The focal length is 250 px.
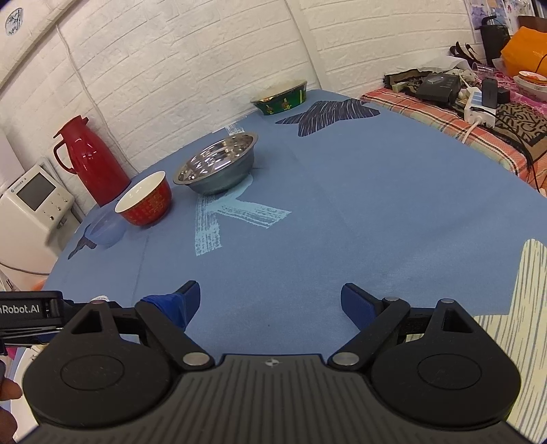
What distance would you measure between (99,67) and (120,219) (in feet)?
1.738

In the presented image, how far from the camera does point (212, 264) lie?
255 millimetres

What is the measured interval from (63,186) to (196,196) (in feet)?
2.374

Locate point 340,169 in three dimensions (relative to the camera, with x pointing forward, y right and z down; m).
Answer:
(0.300, 0.082, -0.065)

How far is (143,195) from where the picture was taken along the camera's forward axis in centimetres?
42.2

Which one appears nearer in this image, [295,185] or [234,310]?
[234,310]

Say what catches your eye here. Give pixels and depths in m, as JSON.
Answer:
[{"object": "red bowl", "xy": [145, 201], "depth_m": 0.348}, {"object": "power strip", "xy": [478, 105], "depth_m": 0.393}]

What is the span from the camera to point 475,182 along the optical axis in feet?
0.634

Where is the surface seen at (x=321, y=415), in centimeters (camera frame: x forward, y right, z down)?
(3.7, 0.9, 3.6)

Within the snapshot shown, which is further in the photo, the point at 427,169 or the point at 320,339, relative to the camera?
the point at 427,169

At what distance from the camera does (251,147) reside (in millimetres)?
339

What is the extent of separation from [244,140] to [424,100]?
53.5 centimetres

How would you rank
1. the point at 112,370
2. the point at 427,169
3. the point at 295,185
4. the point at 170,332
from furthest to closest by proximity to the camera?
the point at 295,185 > the point at 427,169 > the point at 170,332 > the point at 112,370

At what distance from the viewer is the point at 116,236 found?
41.3 cm

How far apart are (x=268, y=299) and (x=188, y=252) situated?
13.4cm

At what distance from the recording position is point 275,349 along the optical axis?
161 millimetres

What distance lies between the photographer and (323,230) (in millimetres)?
232

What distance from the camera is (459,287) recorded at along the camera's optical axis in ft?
0.449
